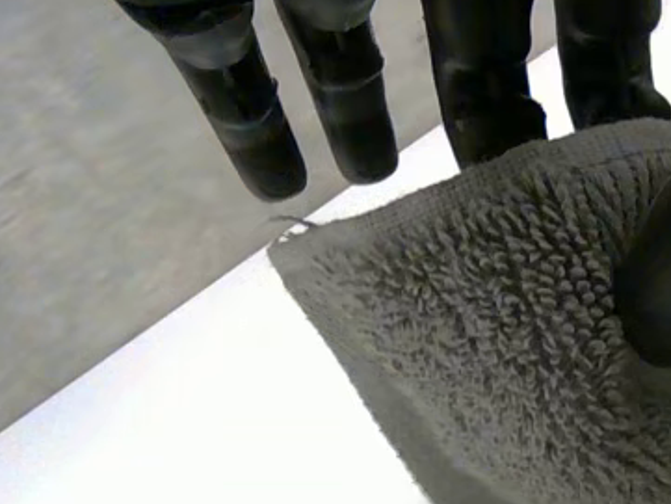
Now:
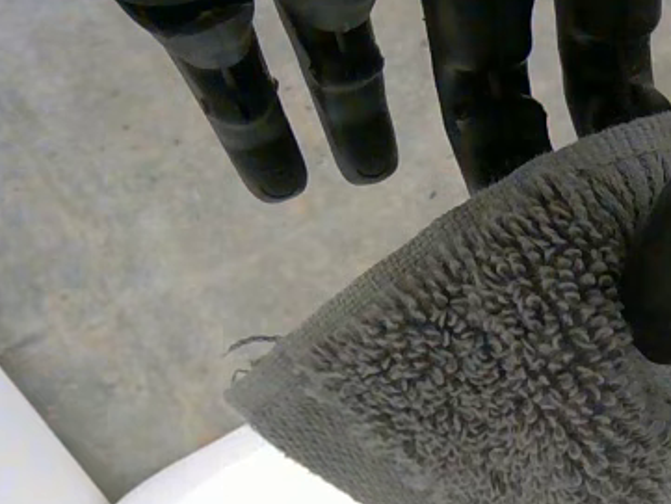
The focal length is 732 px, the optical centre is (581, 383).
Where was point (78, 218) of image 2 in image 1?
out of view
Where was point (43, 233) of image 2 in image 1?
out of view
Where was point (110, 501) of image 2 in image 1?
out of view
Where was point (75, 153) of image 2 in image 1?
out of view
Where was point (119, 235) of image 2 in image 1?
out of view
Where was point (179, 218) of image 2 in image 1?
out of view
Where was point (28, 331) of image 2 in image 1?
out of view
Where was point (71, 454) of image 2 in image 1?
out of view
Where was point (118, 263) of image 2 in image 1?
out of view
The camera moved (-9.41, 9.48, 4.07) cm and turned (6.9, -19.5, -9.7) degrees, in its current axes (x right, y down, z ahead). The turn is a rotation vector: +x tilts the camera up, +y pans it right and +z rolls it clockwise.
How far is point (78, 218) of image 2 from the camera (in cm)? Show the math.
Match in image 1: out of view, so can't triangulate
Depth ≈ 55.2 cm
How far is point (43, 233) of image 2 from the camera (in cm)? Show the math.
Match in image 1: out of view, so can't triangulate
Depth ≈ 54.8 cm
